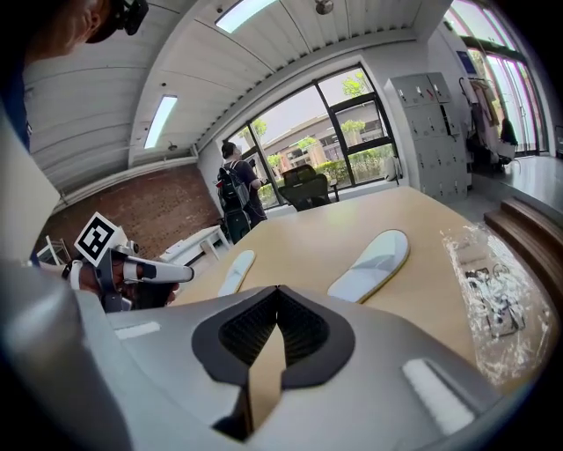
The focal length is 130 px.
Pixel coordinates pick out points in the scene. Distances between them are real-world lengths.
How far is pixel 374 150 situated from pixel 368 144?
0.551 feet

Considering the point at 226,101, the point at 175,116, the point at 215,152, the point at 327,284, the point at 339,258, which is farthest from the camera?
the point at 215,152

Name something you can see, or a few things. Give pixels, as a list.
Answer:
- clear plastic bag (488, 280)

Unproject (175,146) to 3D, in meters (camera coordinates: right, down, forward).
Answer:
(-2.060, -1.441, 1.994)

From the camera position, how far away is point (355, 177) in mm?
2271

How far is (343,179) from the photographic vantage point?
7.848 feet

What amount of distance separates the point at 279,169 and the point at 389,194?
8.538 feet

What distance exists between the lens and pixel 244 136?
2.788m

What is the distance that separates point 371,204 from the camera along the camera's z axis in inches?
20.91

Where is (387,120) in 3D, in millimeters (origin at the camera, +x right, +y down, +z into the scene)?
(1792, -1666, 1518)

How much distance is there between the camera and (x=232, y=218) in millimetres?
1327

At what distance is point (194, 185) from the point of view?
128.78 inches

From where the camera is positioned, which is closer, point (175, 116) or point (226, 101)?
point (175, 116)

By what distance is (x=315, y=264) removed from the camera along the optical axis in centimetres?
34.9

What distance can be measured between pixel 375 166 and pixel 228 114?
10.274 ft

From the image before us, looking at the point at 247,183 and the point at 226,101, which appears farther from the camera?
the point at 226,101

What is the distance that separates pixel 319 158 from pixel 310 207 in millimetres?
1516

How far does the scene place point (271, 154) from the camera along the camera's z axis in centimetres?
279.6
